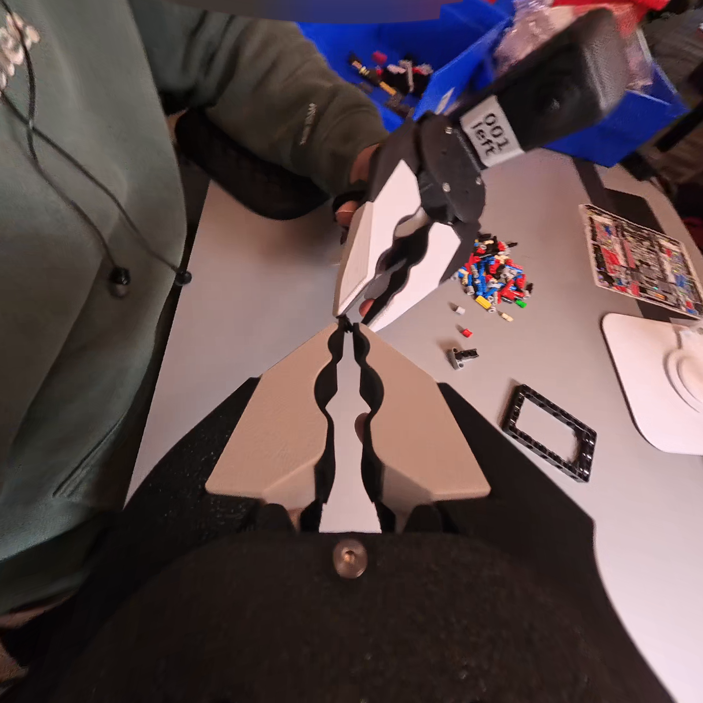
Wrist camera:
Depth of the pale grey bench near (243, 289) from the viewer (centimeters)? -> 28.0 centimeters
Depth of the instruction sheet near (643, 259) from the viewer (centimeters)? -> 44.9 centimeters
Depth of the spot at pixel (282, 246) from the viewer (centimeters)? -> 30.9 centimeters
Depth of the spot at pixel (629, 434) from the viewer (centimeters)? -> 31.2 centimeters
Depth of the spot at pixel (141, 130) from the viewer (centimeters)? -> 21.2 centimeters
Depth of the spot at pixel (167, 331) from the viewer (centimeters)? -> 25.4 centimeters
